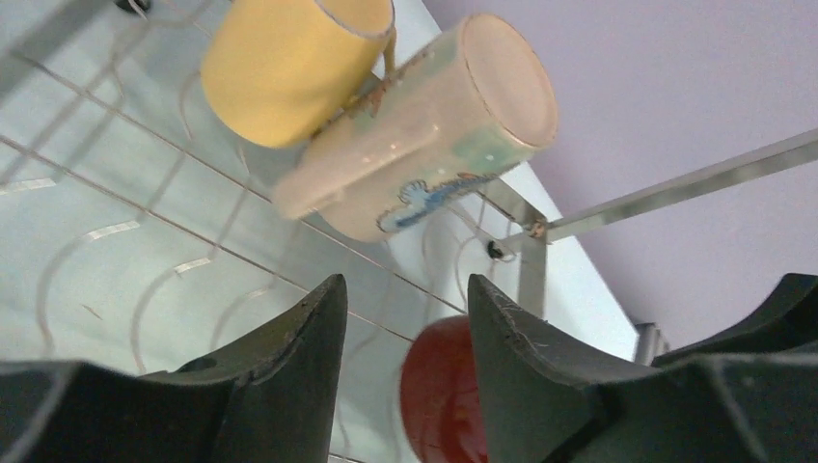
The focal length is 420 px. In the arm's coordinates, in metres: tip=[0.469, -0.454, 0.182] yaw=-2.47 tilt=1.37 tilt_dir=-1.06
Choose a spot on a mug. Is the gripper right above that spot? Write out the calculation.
Mug: pixel (455, 118)
Where the gripper would land: (249, 344)
Offset right in the picture ≈ 0.021 m
Offset up in the picture ≈ 0.080 m
Picture right, in the arm's axes = (cos(yaw), sin(yaw)) = (cos(-2.47), sin(-2.47)) = (-0.783, -0.622)
Picture up, in the arm's axes = (-sin(yaw), cos(yaw)) = (0.622, -0.783)
Move = offset right × picture right + offset up × picture up = 0.021 × (-0.783, -0.622) + 0.080 × (0.622, -0.783) = (0.033, -0.076) m
Target = tip + move = (0.469, -0.454) + (0.033, -0.076) = (0.502, -0.530) m
Distance to move = √(0.033² + (-0.076)²) = 0.083 m
Lined up (within 0.02 m)? 0.083 ≥ 0.02, so no
